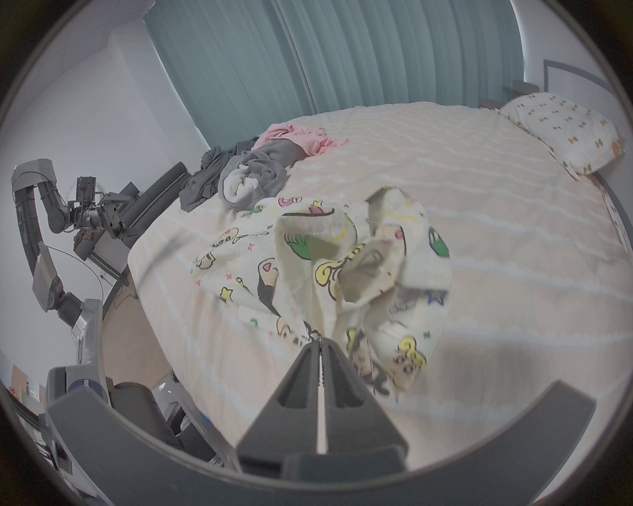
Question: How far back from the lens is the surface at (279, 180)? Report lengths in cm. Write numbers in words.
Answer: thirty-seven centimetres

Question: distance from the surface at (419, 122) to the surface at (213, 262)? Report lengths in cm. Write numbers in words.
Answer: seventy-three centimetres

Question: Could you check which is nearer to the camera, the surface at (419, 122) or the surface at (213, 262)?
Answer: the surface at (213, 262)

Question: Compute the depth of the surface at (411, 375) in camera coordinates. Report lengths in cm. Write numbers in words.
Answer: eleven centimetres

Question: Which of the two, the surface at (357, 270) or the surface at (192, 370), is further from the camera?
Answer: the surface at (192, 370)

